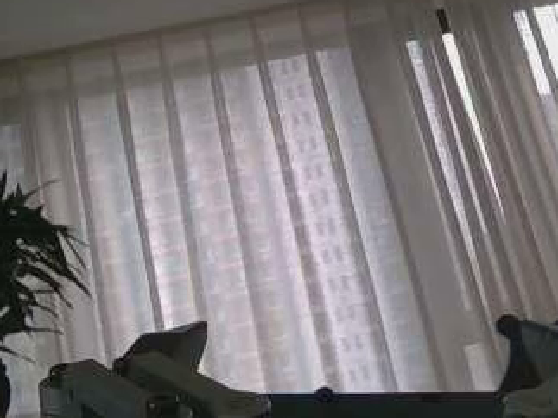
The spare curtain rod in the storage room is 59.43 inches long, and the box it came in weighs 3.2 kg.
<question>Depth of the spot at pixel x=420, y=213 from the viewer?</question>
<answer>About 8.3 ft.</answer>
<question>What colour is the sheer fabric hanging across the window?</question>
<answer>White or pale grey</answer>
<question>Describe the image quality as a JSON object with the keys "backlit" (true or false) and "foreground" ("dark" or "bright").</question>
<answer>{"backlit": true, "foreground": "dark"}</answer>
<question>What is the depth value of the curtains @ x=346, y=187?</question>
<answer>8.4 ft from the camera.</answer>
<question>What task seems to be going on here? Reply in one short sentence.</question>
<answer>No clear task is visible, as the gripper isn't holding anything and the camera faces a window.</answer>
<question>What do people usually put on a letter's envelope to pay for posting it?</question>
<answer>A postage stamp</answer>
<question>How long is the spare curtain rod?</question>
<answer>59.43 inches</answer>
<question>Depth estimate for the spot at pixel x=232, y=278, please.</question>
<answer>I'd say 8.3 ft.</answer>
